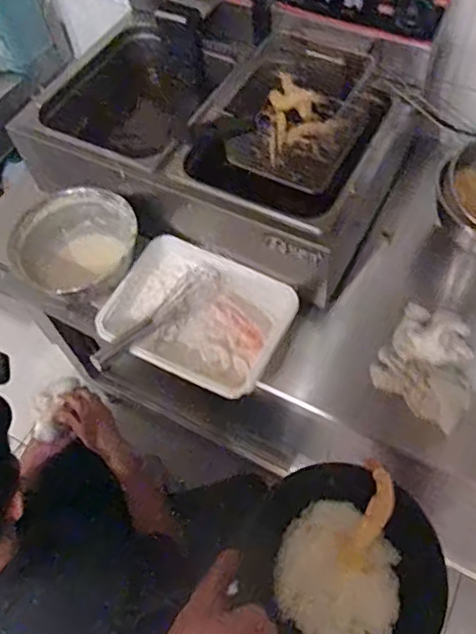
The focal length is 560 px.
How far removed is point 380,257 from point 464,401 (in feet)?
1.187

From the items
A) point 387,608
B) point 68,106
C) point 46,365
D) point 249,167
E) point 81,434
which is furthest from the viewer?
point 46,365

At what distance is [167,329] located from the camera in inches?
35.17

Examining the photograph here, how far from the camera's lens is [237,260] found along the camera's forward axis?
2.925 ft

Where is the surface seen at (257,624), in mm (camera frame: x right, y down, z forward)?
(17, 264, 499)

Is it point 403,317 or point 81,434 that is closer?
point 403,317

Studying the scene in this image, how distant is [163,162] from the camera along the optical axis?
85.9cm

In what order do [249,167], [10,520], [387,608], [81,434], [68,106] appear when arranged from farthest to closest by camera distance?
[81,434]
[68,106]
[249,167]
[10,520]
[387,608]

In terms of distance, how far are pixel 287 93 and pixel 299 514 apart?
0.650 meters

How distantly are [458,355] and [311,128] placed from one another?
1.360ft

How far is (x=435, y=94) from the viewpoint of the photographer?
96.9cm

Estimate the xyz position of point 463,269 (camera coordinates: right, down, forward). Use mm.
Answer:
(411, -88, 1005)

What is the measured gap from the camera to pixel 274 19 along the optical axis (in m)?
0.918

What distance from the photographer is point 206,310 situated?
90.2 centimetres

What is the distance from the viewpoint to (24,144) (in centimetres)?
95.2

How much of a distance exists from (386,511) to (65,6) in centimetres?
130.6

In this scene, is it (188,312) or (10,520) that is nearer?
(10,520)

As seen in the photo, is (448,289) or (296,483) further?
(448,289)

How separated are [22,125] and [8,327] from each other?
1146mm

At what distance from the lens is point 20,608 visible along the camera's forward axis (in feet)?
3.196

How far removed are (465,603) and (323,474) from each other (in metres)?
1.072

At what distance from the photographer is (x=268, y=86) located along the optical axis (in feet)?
3.040

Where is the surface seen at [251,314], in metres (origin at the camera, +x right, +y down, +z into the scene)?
(0.022, -0.004, 0.876)
